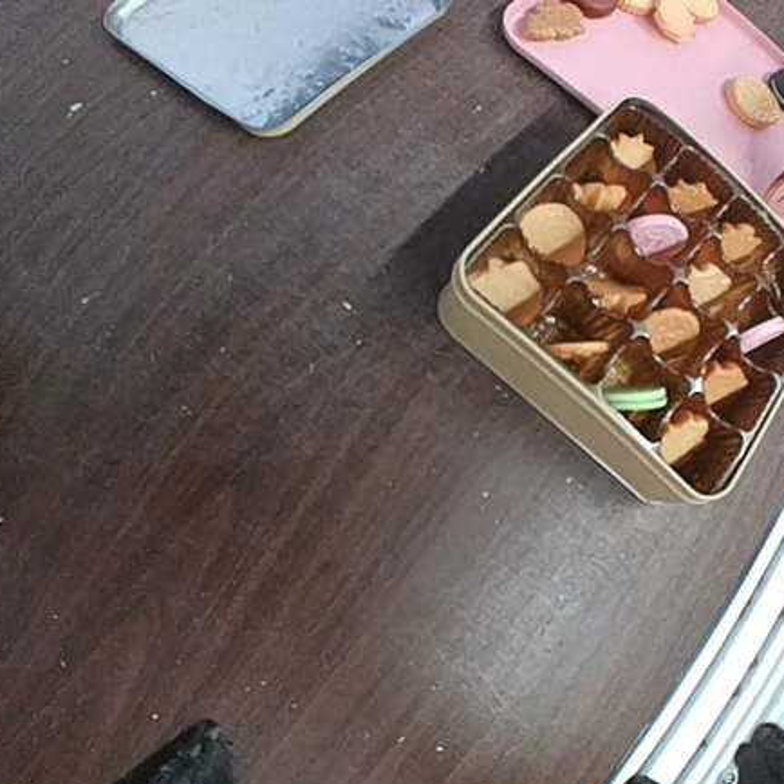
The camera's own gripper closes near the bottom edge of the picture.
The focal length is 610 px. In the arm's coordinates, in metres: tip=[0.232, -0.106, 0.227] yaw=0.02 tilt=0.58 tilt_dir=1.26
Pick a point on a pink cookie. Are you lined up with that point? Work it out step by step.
Pink cookie: at (658, 233)
Spot straight below the gripper: (398, 604)
Offset right in the picture ~ 0.136 m
Offset up in the picture ~ 0.201 m
Picture right, in the arm's axes = (cos(yaw), sin(yaw)) = (cos(0.02), sin(0.02)) = (1.000, 0.020)
Picture up, in the arm's axes = (-sin(yaw), cos(yaw)) = (-0.020, 1.000)
Move = offset right * picture right + offset up * picture up = 0.136 * (1.000, 0.020) + 0.201 * (-0.020, 1.000) = (0.132, 0.204) m
Goal = tip + move = (0.232, -0.106) + (0.132, 0.204) = (0.364, 0.098) m
Length of the move = sqrt(0.132**2 + 0.204**2) = 0.243 m
Lined up (within 0.02 m)? 0.243 >= 0.02, so no
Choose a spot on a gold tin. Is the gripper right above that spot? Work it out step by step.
Gold tin: at (779, 280)
Spot straight below the gripper: (398, 604)
Offset right in the picture ~ 0.224 m
Offset up in the picture ~ 0.188 m
Picture right, in the arm's axes = (cos(yaw), sin(yaw)) = (cos(0.02), sin(0.02)) = (1.000, 0.020)
Picture up, in the arm's axes = (-sin(yaw), cos(yaw)) = (-0.020, 1.000)
Move = offset right * picture right + offset up * picture up = 0.224 * (1.000, 0.020) + 0.188 * (-0.020, 1.000) = (0.220, 0.192) m
Goal = tip + move = (0.232, -0.106) + (0.220, 0.192) = (0.452, 0.086) m
Length of the move = sqrt(0.220**2 + 0.192**2) = 0.292 m
Lined up (within 0.02 m)? 0.292 >= 0.02, so no
